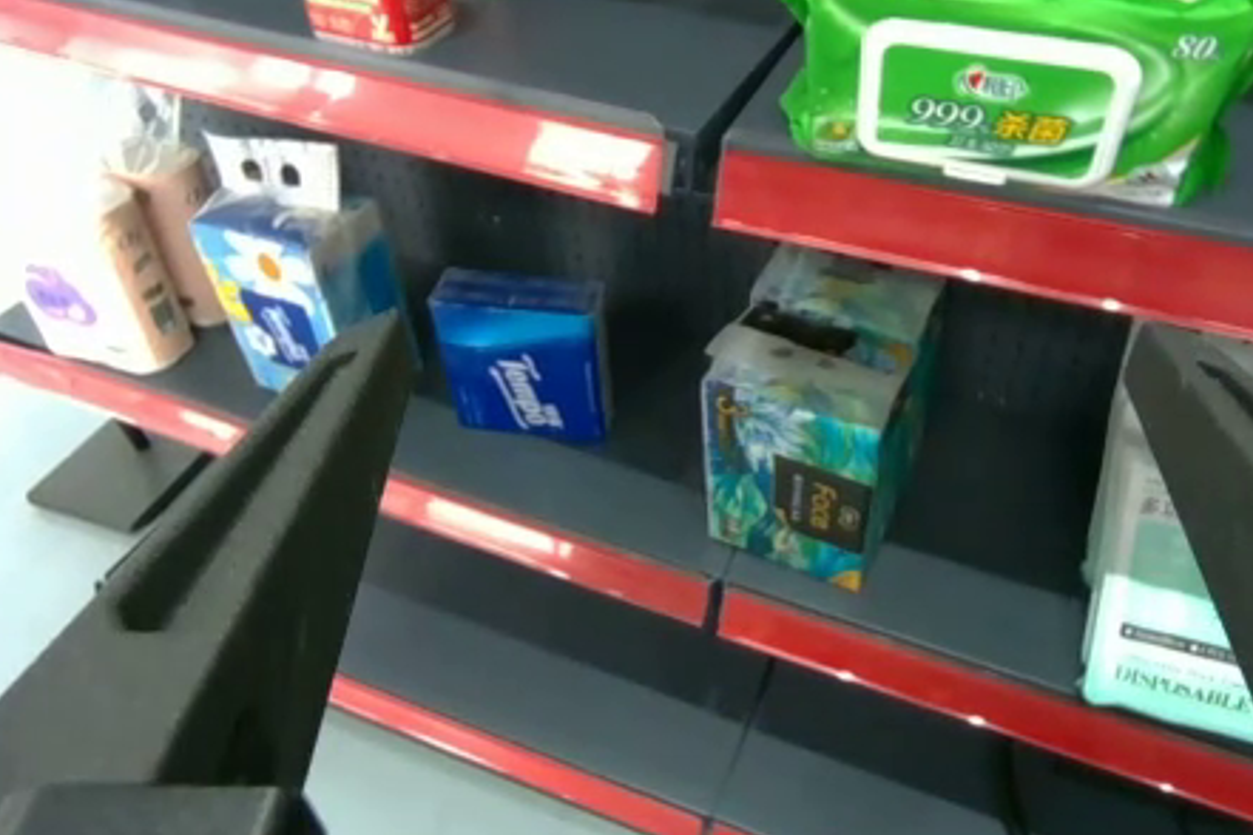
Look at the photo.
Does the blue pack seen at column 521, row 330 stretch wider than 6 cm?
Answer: yes
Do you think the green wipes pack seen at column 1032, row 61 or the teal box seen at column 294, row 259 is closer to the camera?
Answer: It looks like the green wipes pack is nearer.
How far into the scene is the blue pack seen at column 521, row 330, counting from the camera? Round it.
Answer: Close to 80 cm.
